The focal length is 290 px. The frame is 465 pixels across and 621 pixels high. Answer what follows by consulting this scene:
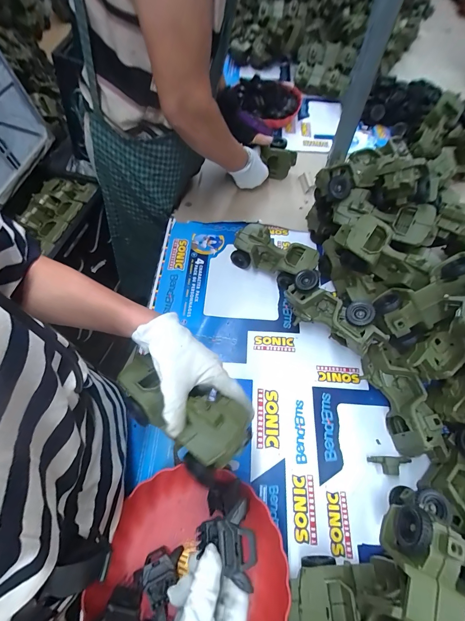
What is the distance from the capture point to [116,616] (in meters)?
0.343

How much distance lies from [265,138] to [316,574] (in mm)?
844

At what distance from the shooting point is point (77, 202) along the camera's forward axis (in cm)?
81.3

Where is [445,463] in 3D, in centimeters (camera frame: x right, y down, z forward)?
(30.7, 22.1, 41.9)

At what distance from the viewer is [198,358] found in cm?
35.3

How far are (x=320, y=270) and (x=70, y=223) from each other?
68.7 centimetres

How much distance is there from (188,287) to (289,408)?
317mm

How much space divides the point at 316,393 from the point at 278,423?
0.288 ft

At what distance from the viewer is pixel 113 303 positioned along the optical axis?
360 millimetres

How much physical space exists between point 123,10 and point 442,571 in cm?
76.9

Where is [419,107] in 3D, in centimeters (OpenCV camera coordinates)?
(56.1, -60.7, 87.1)

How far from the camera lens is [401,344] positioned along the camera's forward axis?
48.2 centimetres

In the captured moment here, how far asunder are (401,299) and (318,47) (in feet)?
3.228

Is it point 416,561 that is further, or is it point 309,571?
point 309,571

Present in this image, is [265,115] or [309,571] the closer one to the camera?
[309,571]

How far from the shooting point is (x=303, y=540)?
0.413 meters

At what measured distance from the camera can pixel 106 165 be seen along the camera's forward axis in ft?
2.044

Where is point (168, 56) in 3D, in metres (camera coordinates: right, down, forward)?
(-0.091, -0.360, 0.412)

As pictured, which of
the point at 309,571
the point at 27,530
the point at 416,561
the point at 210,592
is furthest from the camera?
the point at 309,571

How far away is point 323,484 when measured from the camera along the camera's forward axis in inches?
17.63

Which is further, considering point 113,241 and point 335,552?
point 113,241

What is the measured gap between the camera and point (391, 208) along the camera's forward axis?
1.814ft

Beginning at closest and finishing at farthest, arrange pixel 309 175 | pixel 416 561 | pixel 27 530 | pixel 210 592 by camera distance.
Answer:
1. pixel 27 530
2. pixel 210 592
3. pixel 416 561
4. pixel 309 175
